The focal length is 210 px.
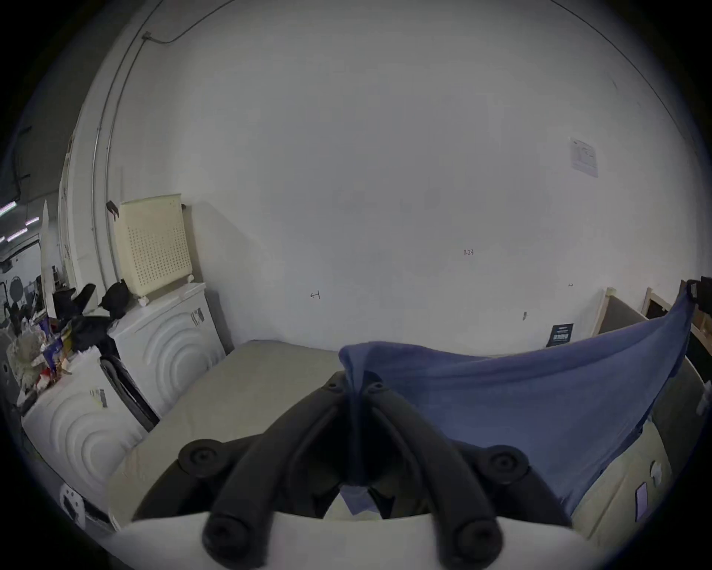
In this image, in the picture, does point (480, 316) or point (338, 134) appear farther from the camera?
point (480, 316)

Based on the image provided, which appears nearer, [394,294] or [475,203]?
[475,203]

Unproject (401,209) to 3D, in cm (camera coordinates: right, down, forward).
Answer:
(16.5, -28.1, 73.3)

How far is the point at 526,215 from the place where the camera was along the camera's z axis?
62.6 cm

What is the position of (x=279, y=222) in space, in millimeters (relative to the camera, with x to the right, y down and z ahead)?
(-328, -271, 838)

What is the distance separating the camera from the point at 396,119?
2.016 ft

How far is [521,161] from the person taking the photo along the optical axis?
557 mm

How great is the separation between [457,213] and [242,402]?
105.3 centimetres

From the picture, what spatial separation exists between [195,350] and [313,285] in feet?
2.270

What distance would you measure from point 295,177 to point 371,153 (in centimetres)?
31.7

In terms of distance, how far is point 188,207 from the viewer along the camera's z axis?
89.8cm

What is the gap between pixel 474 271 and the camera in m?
0.750

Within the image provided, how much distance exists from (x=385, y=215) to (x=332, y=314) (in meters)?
0.483

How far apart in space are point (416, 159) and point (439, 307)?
1.934 feet

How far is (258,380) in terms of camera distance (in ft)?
2.415

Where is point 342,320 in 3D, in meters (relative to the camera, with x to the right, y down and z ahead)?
(-0.064, 0.152, 0.932)

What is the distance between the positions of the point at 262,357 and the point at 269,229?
0.586 m

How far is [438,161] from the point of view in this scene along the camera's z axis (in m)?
0.644

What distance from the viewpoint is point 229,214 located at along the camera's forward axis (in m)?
0.869

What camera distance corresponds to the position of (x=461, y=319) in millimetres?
823
